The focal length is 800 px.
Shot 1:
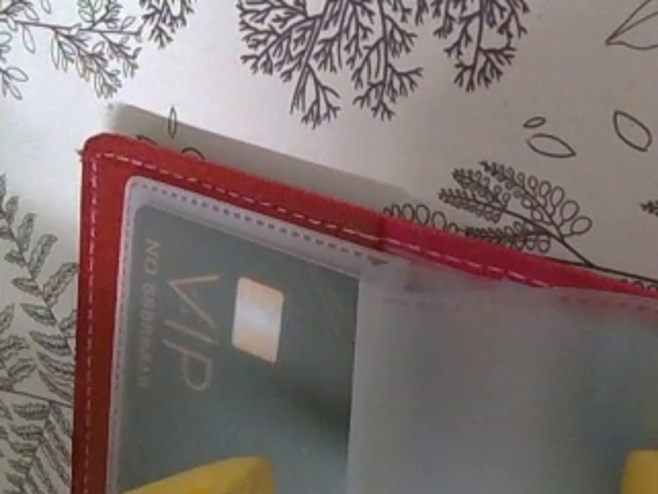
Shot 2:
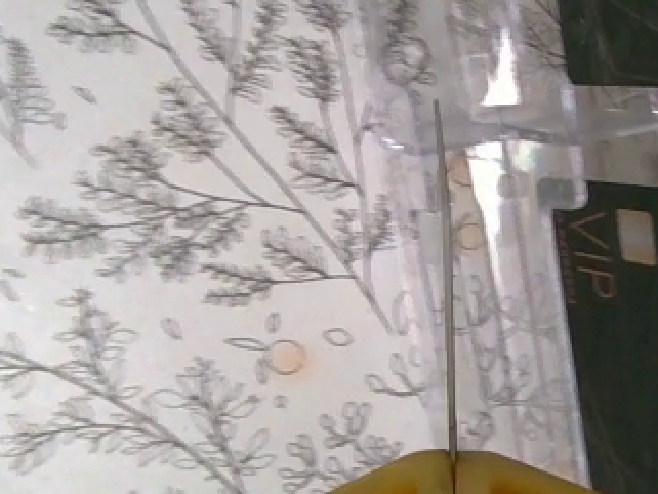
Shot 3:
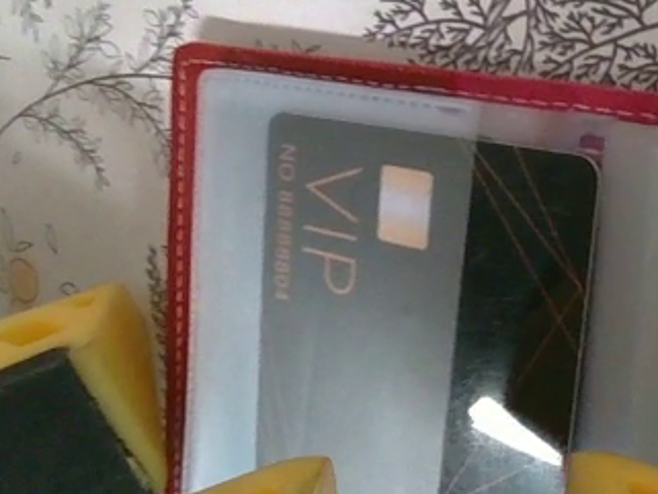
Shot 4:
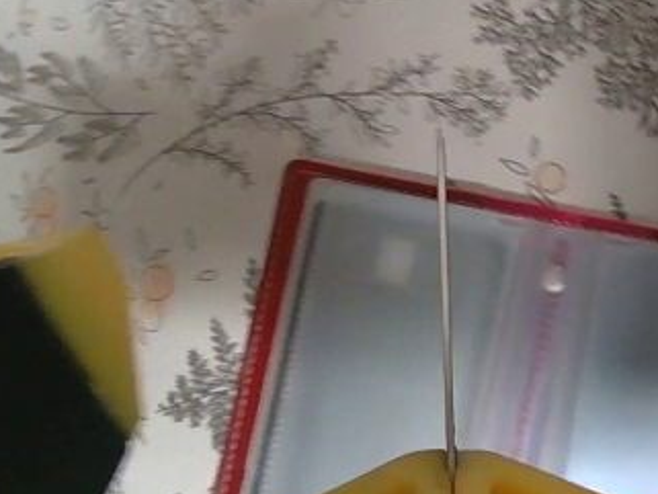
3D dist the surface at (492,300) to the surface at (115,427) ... 9.5 centimeters.
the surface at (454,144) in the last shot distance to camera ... 20.1 centimeters.
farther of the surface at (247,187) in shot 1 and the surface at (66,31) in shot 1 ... The surface at (66,31) in shot 1.
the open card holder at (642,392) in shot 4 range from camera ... 17.2 centimeters.
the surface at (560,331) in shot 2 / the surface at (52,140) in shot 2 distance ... 13.2 centimeters.
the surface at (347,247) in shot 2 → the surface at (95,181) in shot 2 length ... 6.0 centimeters.
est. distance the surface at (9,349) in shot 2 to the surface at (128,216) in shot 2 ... 4.2 centimeters.
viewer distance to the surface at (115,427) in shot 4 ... 13.3 centimeters.
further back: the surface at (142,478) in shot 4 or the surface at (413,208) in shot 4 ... The surface at (142,478) in shot 4.
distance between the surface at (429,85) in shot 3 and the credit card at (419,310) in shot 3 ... 3.3 centimeters.
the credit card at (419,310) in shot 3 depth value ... 12.0 centimeters.
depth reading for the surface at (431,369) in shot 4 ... 20.1 centimeters.
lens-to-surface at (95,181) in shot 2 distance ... 19.1 centimeters.
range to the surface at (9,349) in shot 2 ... 19.9 centimeters.
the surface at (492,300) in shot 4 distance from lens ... 19.3 centimeters.
